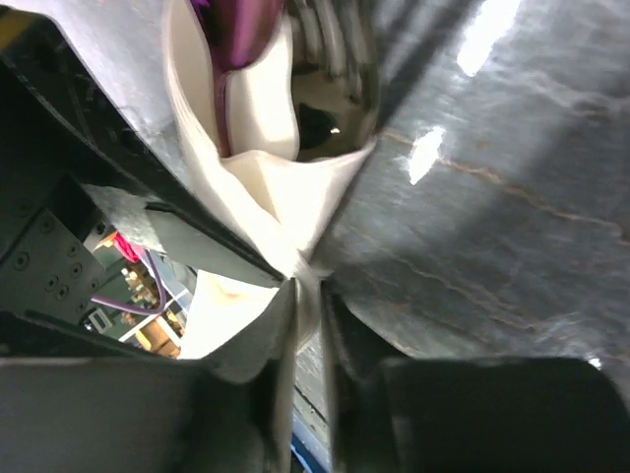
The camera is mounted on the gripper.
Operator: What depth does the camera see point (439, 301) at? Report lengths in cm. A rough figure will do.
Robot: approximately 10cm
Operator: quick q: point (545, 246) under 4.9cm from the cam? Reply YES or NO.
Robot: NO
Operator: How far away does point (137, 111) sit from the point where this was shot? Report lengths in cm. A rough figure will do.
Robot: approximately 20cm
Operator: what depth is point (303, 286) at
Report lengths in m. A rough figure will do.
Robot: approximately 0.14m
